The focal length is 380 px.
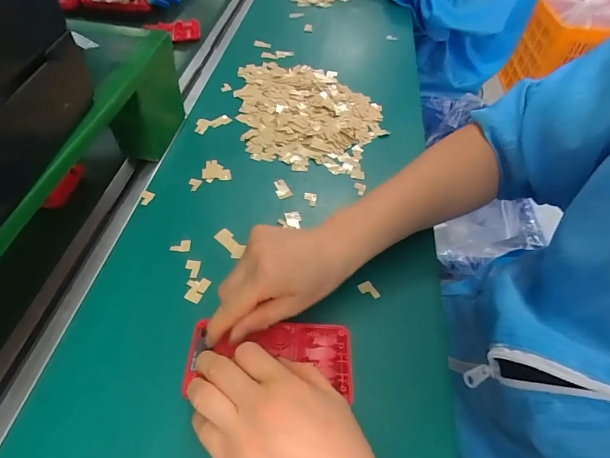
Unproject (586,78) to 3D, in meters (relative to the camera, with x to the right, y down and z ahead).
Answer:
(0.204, -0.110, 0.287)

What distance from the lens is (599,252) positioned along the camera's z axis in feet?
0.790

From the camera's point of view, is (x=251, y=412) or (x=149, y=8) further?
(x=149, y=8)

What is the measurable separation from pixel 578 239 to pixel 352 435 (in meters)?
0.194

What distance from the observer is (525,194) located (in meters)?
0.366

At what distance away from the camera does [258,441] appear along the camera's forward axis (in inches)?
8.18

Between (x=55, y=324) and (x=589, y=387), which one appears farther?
(x=55, y=324)

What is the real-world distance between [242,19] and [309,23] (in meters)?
0.121

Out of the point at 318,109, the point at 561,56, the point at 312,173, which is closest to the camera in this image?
the point at 312,173

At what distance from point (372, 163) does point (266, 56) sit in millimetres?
279

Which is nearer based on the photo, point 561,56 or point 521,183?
point 521,183

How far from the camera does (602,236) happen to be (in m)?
0.244

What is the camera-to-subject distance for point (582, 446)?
0.694 feet

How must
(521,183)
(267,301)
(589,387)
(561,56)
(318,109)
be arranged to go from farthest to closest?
(561,56), (318,109), (521,183), (267,301), (589,387)

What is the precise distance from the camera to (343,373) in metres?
0.278

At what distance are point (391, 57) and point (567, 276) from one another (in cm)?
66.6

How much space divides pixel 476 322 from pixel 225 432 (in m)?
0.314

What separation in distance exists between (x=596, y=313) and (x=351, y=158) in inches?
10.99

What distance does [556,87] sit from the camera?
1.007 ft

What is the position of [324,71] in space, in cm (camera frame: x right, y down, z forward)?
(2.7, -23.2, 55.8)

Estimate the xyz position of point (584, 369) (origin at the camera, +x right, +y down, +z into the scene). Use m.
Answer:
(0.141, 0.071, 0.200)

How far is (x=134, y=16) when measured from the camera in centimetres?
65.7

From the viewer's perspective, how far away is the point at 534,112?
314mm
